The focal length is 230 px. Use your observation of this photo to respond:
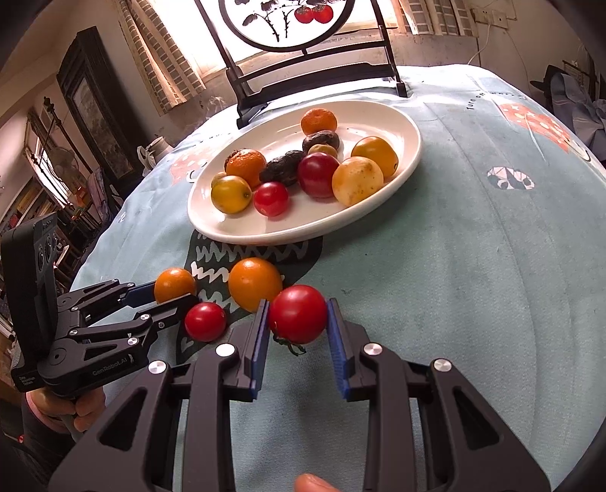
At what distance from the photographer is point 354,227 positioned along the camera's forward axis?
0.564 feet

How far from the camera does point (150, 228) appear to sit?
0.960 ft

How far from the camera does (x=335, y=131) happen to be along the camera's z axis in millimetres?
261

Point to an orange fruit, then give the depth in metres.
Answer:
(174,284), 0.163 metres

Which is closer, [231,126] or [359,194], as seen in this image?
[359,194]

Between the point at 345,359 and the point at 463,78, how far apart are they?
0.57m

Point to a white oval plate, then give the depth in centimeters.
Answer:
[379, 109], 23.7 centimeters

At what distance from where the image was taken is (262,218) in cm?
20.9

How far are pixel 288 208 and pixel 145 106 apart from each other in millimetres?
1632

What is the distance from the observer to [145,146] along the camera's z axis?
125.3 centimetres

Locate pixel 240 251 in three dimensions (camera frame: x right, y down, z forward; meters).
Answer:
(-0.054, 0.005, 0.198)

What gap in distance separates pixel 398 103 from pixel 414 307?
34.7 centimetres

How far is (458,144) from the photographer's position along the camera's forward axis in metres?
0.19

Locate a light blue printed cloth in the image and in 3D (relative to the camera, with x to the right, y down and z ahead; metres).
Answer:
[474,284], at (0.101, 0.022, 0.110)

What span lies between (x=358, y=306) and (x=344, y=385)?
0.07 metres

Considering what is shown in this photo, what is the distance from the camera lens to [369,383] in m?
0.06

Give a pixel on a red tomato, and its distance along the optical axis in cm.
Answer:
(298, 314), 10.3 cm

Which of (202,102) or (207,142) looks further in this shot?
(202,102)

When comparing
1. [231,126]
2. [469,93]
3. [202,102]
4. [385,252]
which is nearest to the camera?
[385,252]

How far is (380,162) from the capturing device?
0.17 m

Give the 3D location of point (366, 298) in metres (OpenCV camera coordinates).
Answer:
(0.038, 0.032, 0.134)

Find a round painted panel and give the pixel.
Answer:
(287,18)
